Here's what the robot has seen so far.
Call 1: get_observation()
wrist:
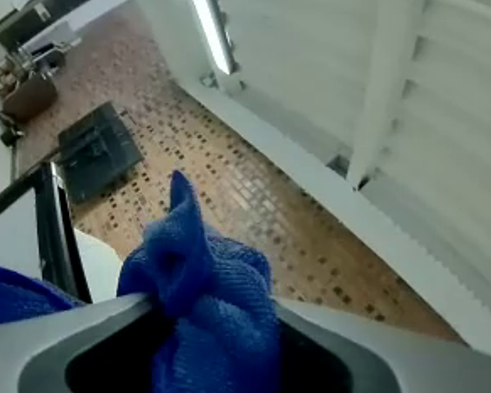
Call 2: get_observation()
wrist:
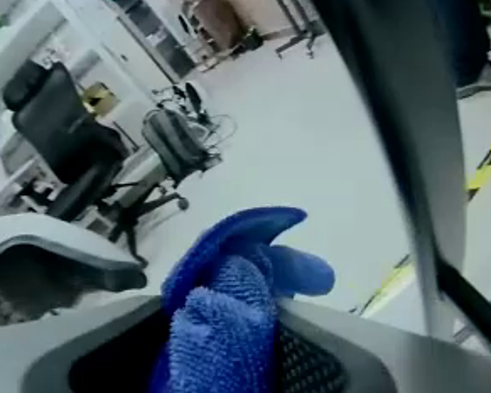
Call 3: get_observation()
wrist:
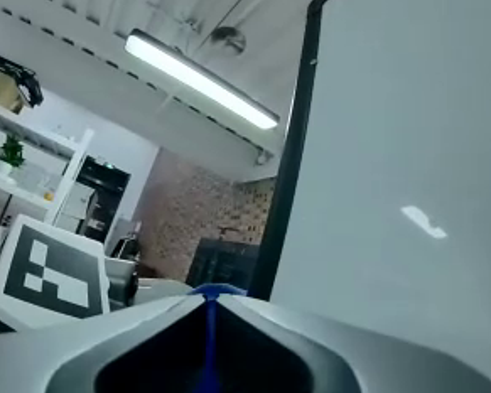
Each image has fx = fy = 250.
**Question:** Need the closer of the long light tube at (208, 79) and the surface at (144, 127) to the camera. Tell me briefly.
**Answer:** Closer: the long light tube at (208, 79)

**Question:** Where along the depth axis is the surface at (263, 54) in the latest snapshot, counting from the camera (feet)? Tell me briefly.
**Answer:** About 5.5ft from the camera.

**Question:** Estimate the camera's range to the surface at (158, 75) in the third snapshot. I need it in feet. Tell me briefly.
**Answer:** That's 6.5ft.

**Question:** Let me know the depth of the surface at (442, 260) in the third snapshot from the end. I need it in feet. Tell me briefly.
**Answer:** The surface at (442, 260) in the third snapshot from the end sits about 4.4ft away.

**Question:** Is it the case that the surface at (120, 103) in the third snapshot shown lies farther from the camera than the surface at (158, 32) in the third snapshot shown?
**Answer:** Yes

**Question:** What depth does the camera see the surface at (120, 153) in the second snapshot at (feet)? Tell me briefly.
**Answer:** Maybe 3.7ft.

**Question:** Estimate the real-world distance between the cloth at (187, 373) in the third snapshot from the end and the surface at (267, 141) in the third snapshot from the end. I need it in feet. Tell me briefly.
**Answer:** Around 7.1ft.

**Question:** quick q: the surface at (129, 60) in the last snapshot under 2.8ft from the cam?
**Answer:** No

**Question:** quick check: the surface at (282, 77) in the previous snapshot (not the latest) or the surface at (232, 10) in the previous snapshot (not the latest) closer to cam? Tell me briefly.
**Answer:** That would be the surface at (282, 77) in the previous snapshot (not the latest).

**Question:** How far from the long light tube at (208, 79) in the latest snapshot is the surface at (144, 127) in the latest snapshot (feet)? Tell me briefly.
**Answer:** 4.0ft

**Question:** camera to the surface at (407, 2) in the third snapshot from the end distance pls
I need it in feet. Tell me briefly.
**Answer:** The camera is 2.8ft from the surface at (407, 2) in the third snapshot from the end.

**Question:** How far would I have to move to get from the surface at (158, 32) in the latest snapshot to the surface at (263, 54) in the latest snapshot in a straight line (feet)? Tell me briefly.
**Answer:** About 2.8ft.

